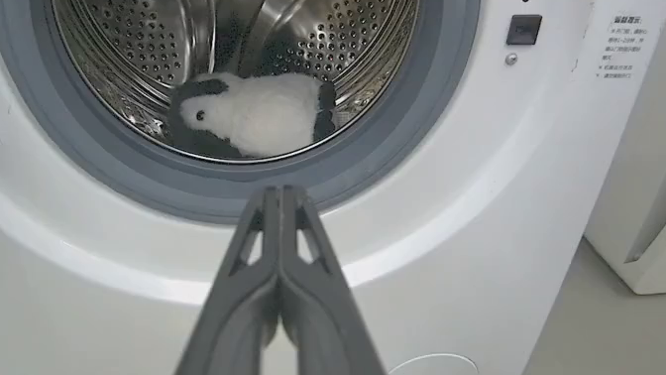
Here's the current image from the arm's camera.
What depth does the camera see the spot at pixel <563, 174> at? Looks like 41.8 centimeters.
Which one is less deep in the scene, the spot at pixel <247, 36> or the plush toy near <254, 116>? That would be the plush toy near <254, 116>.
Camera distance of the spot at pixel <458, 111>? The depth is 39.5 centimeters.
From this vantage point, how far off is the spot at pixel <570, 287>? Around 82.9 centimeters.
